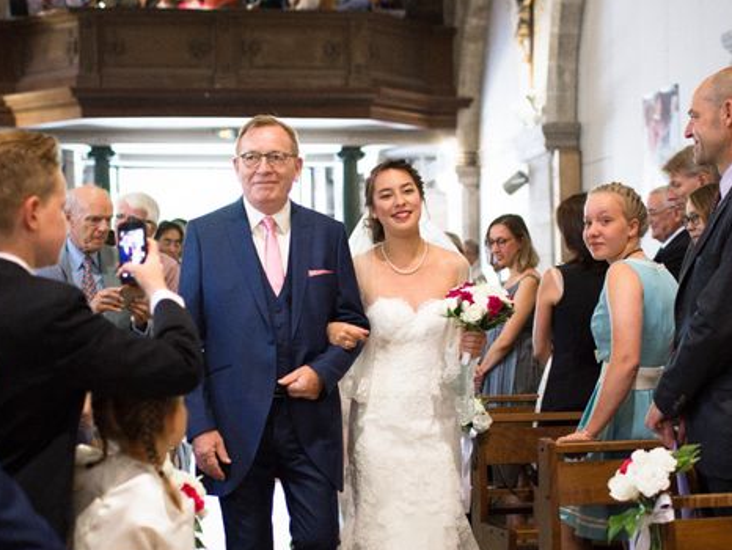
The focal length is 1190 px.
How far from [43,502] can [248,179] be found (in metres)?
2.01

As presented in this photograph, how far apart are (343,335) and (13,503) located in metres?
2.21

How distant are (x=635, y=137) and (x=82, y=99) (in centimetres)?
726

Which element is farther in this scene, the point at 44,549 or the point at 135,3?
the point at 135,3

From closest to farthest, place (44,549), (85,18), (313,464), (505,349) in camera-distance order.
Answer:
(44,549) < (313,464) < (505,349) < (85,18)

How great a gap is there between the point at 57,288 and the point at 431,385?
2.32 metres

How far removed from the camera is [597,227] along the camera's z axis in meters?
4.66

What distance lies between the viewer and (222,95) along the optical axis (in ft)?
50.1

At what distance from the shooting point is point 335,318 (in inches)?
170

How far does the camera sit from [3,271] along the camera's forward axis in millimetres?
2353

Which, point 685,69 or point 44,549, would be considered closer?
point 44,549

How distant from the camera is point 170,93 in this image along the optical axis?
598 inches

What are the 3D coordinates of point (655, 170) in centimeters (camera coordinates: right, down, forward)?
(252, -91, 1047)

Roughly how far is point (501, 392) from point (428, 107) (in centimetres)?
984

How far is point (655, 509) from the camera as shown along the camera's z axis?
3.25 metres

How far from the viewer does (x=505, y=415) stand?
5.11m

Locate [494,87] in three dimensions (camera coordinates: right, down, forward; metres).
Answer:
(1.69, -2.48, 15.88)

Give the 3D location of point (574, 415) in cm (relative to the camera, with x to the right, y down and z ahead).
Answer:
(89, 60, 508)

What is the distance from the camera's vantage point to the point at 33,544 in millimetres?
2047

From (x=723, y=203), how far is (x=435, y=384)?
4.31ft

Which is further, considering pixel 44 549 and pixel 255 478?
pixel 255 478

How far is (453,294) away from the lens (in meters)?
4.46

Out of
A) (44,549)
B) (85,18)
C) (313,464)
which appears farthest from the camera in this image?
(85,18)
